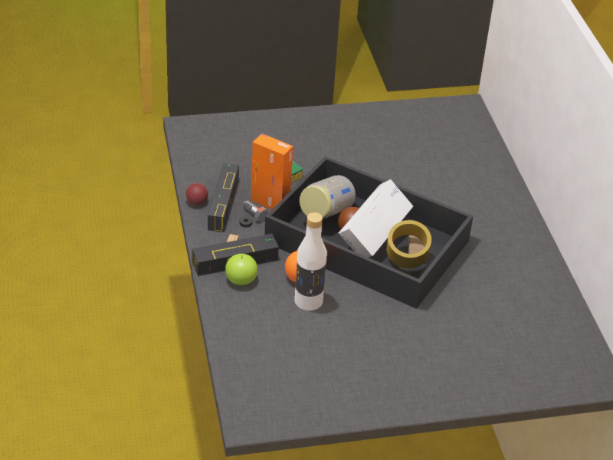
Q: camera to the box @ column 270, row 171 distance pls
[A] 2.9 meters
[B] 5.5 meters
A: A
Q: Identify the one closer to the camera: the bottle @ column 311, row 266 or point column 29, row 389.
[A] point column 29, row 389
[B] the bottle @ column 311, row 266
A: B
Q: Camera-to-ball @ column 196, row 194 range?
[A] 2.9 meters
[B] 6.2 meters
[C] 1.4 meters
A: A
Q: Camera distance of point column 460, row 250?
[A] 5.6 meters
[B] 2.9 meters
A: B
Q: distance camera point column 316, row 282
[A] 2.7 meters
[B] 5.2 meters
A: A
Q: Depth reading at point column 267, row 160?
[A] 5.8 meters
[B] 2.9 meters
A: B
